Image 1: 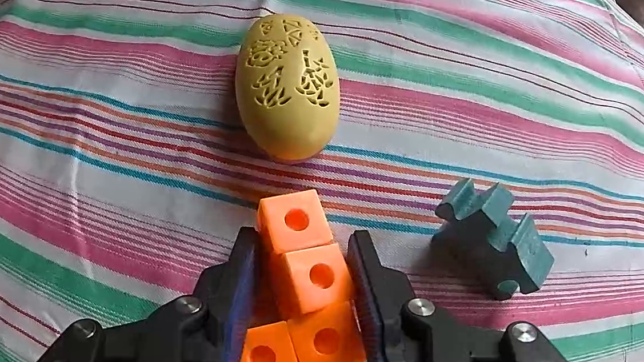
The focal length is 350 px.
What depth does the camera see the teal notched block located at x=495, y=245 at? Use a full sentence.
The range from the camera to the teal notched block located at x=495, y=245 is 10.5 cm.
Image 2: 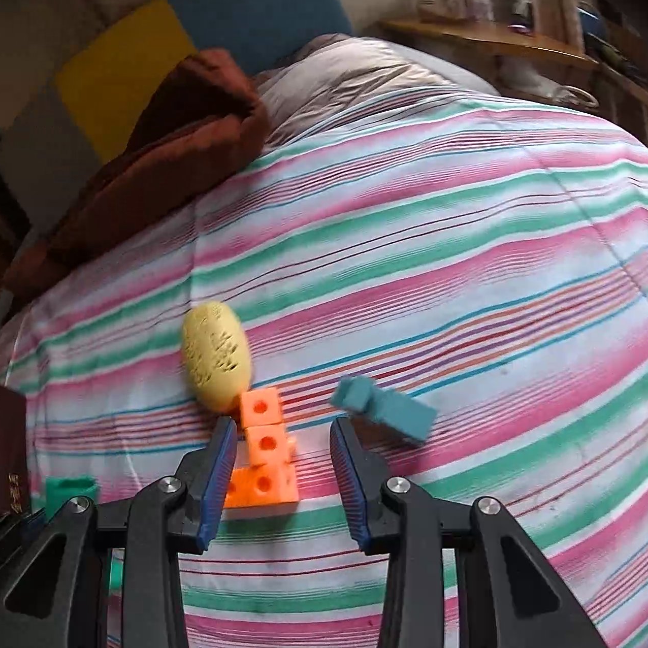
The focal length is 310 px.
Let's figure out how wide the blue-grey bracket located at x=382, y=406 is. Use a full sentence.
Measured across, the blue-grey bracket located at x=382, y=406 comes to 1.6 cm.
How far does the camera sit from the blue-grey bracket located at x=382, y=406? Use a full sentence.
From where the picture was taken, the blue-grey bracket located at x=382, y=406 is about 12.5 cm away.
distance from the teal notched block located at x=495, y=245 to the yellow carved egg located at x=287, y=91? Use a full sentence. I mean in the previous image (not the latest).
Taking depth into account, the teal notched block located at x=495, y=245 and the yellow carved egg located at x=287, y=91 are 9.3 cm apart.
